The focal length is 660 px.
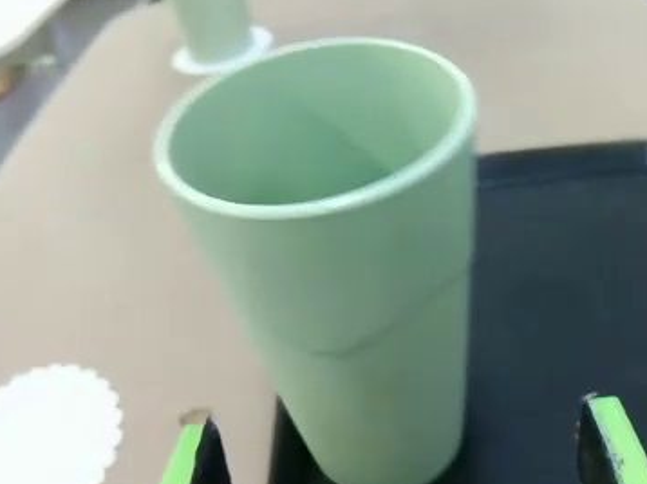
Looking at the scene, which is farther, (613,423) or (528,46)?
(528,46)

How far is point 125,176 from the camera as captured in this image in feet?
1.555

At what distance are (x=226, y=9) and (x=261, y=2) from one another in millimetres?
139

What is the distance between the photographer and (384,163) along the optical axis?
0.224 m

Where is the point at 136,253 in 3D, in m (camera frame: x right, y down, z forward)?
(-0.118, 0.008, 0.404)

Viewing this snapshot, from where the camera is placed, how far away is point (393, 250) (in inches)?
5.96

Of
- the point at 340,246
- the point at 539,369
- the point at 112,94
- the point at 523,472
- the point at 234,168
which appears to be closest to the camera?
the point at 340,246

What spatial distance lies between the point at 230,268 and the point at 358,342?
0.039 meters

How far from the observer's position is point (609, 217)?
1.136 feet

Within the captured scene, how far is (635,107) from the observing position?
16.52 inches

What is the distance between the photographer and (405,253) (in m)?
0.154

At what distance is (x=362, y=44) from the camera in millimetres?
199

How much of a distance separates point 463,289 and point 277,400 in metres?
0.125

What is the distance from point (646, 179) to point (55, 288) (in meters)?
0.371

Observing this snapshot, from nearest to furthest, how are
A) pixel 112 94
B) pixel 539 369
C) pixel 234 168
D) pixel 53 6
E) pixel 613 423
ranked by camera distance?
pixel 613 423 → pixel 234 168 → pixel 539 369 → pixel 112 94 → pixel 53 6

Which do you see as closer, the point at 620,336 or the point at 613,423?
the point at 613,423

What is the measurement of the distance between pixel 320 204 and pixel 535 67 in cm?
40.0

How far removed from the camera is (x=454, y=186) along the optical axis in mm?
157

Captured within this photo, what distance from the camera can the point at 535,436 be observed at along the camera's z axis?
260mm

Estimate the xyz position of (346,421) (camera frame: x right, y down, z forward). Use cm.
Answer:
(0.7, 5.9, 21.1)

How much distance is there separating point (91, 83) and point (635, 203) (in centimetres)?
51.0

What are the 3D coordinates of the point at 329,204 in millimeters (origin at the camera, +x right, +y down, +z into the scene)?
(1, -8, 142)

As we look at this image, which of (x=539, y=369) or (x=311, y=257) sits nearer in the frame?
(x=311, y=257)
